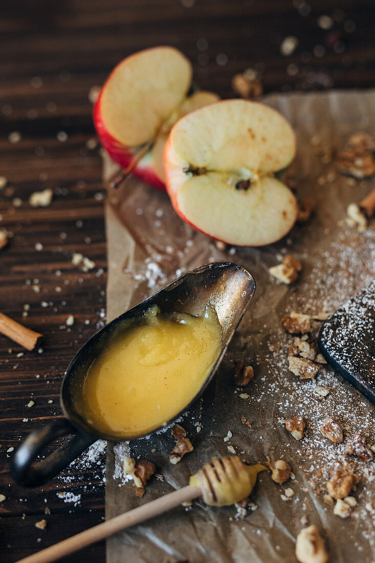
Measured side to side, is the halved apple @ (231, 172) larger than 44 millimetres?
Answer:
Yep
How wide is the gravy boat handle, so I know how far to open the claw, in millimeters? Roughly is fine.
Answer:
21
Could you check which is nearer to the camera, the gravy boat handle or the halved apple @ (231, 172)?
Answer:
gravy boat handle
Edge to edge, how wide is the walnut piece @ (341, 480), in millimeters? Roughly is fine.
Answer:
12
